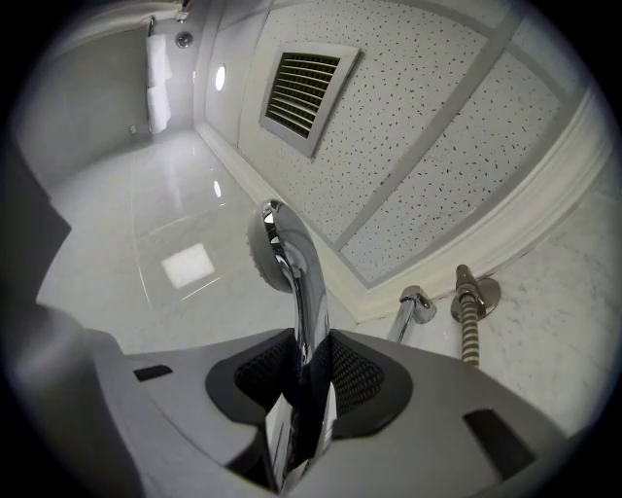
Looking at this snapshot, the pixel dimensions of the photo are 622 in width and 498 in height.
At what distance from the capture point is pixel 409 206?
0.236 metres

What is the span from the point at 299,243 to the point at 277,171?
1.358ft

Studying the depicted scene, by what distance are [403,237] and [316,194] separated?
0.236m

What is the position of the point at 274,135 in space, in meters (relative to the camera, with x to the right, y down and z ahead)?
(-0.114, -0.343, 0.354)

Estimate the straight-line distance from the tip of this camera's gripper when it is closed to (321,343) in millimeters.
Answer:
22

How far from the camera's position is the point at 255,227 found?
0.340 feet

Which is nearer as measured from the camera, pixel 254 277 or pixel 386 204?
pixel 386 204

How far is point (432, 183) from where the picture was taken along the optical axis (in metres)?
0.190

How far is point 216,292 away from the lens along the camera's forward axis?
301mm

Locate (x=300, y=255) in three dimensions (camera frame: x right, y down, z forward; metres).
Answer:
(-0.009, 0.002, 0.105)

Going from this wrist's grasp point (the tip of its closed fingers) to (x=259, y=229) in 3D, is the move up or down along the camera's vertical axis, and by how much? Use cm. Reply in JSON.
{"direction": "up", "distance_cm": 7.1}

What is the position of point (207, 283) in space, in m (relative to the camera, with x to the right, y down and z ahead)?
(-0.253, 0.072, 0.302)

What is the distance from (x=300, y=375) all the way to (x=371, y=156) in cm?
32.7

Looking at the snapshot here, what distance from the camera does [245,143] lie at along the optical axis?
0.463 m

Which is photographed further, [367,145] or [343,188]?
[343,188]

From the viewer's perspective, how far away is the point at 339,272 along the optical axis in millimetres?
414

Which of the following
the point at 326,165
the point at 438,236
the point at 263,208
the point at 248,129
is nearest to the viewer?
the point at 263,208

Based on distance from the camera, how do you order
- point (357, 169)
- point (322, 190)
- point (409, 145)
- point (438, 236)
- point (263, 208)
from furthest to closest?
point (322, 190) > point (357, 169) > point (438, 236) > point (409, 145) > point (263, 208)

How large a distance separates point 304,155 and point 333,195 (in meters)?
0.128

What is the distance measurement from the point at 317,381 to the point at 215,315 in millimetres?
298

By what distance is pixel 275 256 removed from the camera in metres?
0.100

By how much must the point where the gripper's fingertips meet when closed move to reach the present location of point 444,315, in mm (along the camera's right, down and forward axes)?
(204, 41, 60)

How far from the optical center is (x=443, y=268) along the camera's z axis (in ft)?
0.682

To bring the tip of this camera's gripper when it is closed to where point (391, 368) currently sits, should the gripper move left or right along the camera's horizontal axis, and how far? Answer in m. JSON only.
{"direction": "right", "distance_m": 0.041}

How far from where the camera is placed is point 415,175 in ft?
0.668

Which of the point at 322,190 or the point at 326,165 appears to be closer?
the point at 326,165

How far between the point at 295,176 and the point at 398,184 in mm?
269
